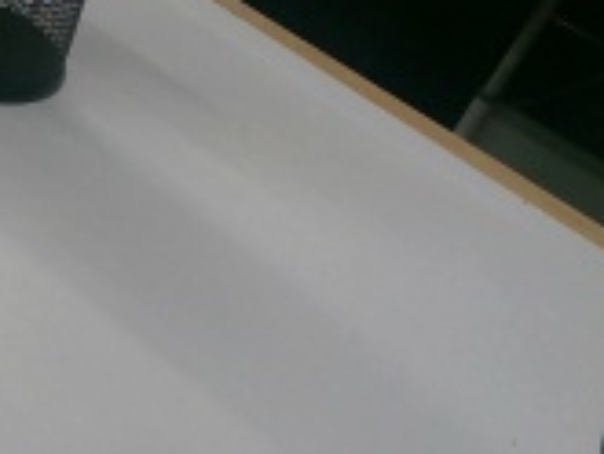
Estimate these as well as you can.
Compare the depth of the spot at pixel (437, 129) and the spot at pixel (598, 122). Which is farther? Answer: The spot at pixel (598, 122)
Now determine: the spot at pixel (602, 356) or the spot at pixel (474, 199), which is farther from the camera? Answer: The spot at pixel (474, 199)
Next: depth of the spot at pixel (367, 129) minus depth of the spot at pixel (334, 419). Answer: ~0.199 m
